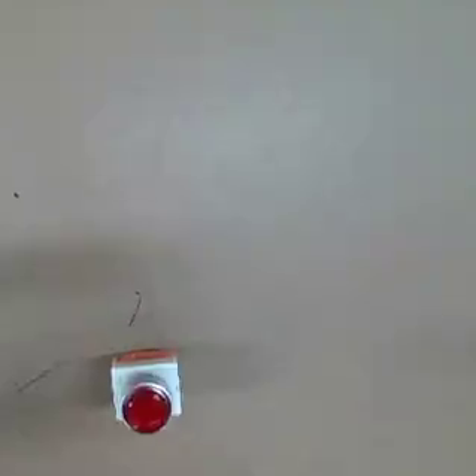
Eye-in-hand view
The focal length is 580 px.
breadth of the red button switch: 0.9 inches.
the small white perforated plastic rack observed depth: Not found.
